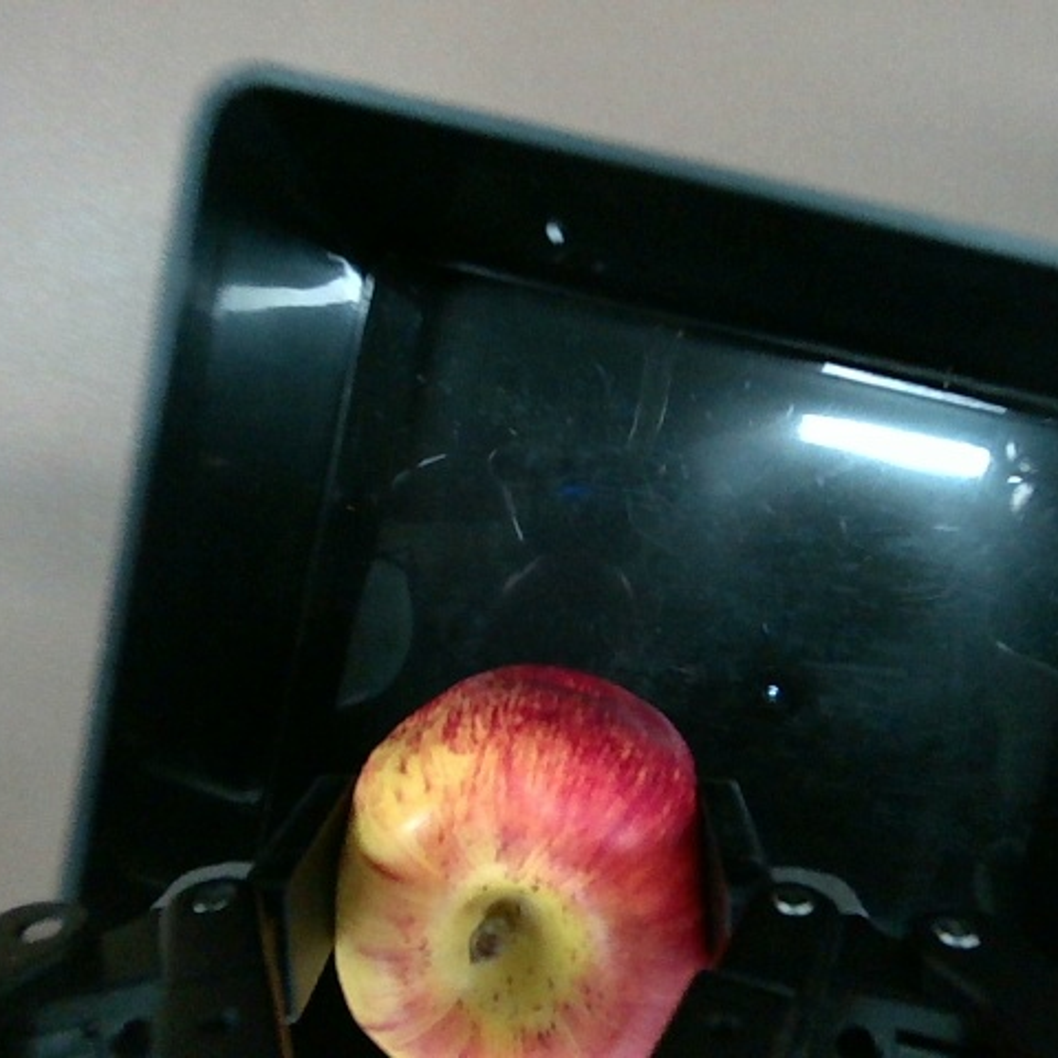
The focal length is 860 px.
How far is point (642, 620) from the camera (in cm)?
26.6
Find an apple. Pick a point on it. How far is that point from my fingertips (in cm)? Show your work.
Where the fingertips would meet: at (526, 861), depth ≈ 16.4 cm
Apple: at (527, 867), depth ≈ 13.5 cm
Ahead = object depth − fingertip depth = 13.5 − 16.4 = -2.9 cm
Right of the fingertips ≈ 0.2 cm
Down from the fingertips ≈ -1.0 cm
Straight-line distance = √(ahead² + right² + down²) = √((-2.9)² + 0.2² + (-1.0)²) = 3.1 cm
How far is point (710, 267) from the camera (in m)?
0.209
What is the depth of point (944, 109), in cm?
25.4
